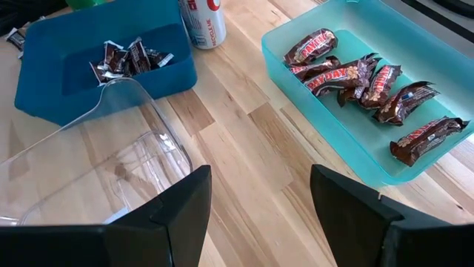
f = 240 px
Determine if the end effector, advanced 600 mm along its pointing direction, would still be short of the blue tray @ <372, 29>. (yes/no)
no
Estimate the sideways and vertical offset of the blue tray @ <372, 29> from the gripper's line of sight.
right: 195 mm / up: 77 mm
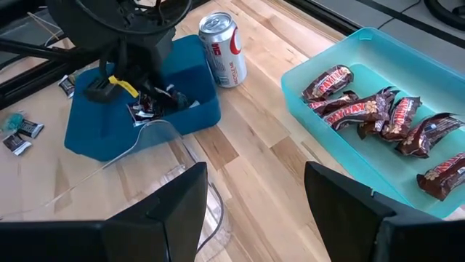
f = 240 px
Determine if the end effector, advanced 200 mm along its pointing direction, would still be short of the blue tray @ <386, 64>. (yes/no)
yes
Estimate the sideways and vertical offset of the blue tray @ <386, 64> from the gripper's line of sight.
right: 235 mm / up: 23 mm
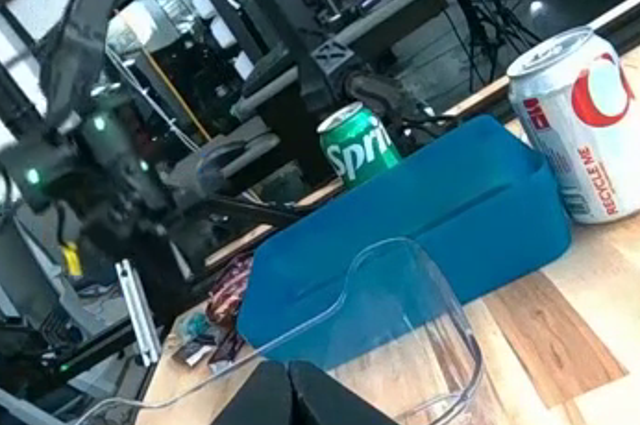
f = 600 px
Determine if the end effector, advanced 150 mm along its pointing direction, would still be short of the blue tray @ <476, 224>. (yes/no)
yes
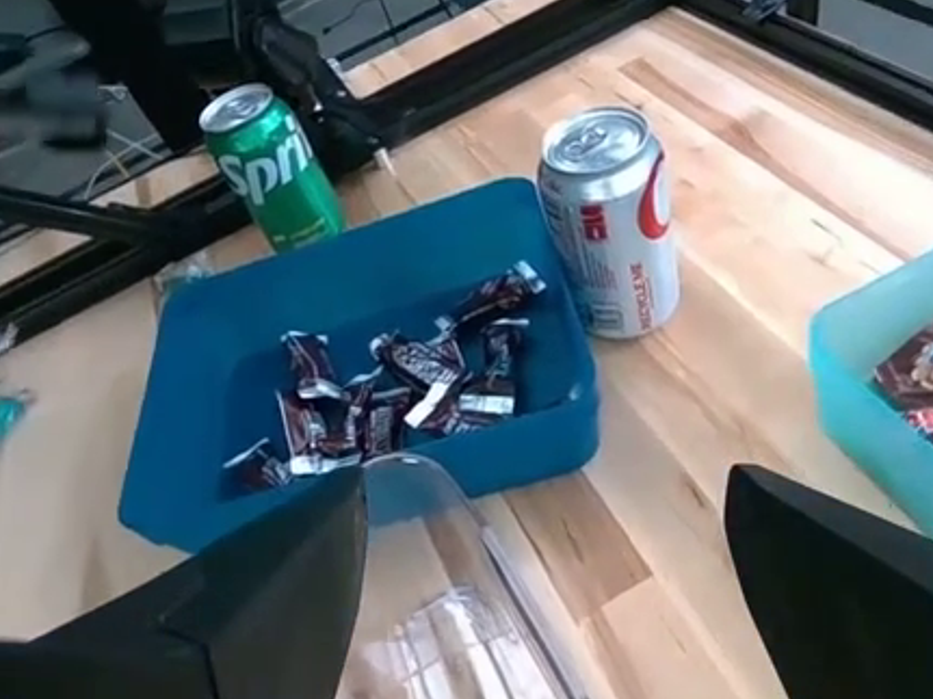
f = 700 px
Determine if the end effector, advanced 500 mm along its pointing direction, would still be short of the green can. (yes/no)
no
